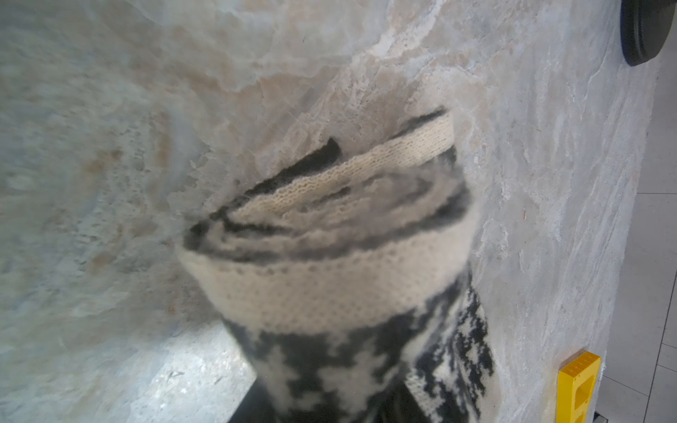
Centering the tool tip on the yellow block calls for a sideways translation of 32 cm right.
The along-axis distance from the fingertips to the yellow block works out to 12 cm.
